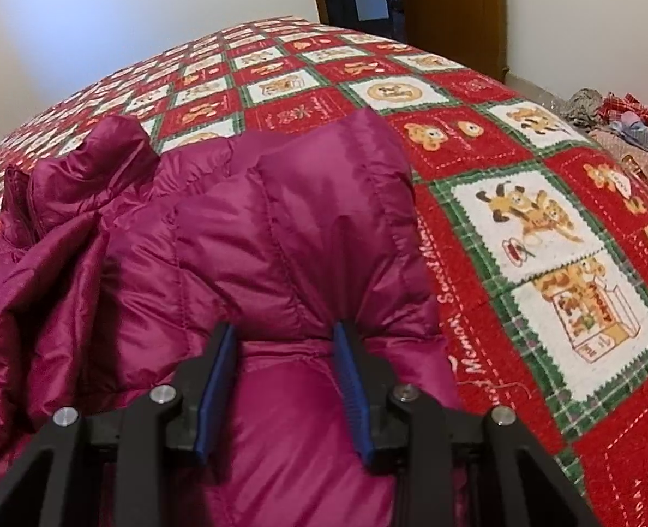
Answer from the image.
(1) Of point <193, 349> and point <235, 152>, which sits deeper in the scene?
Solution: Point <235, 152>
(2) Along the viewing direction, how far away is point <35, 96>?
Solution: 45.1 inches
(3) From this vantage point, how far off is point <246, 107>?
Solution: 11.6 inches
